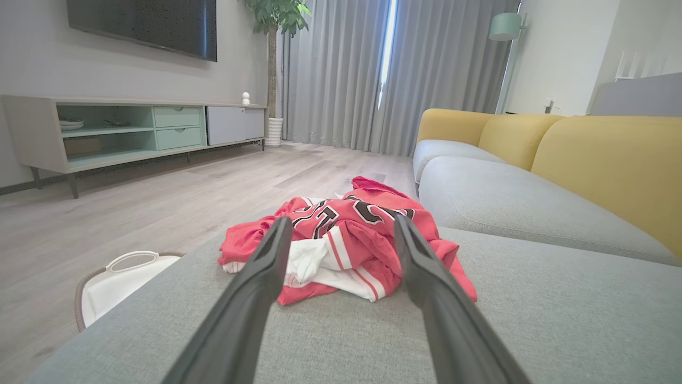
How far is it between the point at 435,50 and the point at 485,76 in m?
0.691

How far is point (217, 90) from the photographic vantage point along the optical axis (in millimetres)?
2580

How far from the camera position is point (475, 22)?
9.892 ft

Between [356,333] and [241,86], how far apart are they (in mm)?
3275

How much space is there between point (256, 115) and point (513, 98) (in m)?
2.727

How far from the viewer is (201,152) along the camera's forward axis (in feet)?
8.507

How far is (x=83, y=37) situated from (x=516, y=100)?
3.545 meters

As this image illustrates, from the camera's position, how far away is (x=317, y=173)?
7.375 feet

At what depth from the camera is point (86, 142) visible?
4.867ft

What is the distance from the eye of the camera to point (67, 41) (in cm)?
135.0

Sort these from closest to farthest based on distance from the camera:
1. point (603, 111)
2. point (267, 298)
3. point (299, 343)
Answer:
point (267, 298)
point (299, 343)
point (603, 111)

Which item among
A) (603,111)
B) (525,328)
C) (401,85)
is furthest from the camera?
(401,85)

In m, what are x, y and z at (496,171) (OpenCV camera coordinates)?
(0.704, -0.145, 1.164)

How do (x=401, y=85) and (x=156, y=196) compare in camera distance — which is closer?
(x=156, y=196)

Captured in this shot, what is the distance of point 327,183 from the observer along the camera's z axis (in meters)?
2.020

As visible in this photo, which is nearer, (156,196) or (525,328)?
(525,328)

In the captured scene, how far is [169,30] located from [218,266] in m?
2.350

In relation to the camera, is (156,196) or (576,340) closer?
(576,340)

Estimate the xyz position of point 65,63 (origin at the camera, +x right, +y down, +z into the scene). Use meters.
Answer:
(-1.553, -0.791, 1.372)

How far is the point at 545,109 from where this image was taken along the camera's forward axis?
79.45 inches

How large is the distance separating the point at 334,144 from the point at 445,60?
1794 mm

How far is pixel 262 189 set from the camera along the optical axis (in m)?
1.729

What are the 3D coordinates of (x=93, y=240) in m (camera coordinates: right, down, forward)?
(-0.962, 0.146, 0.977)
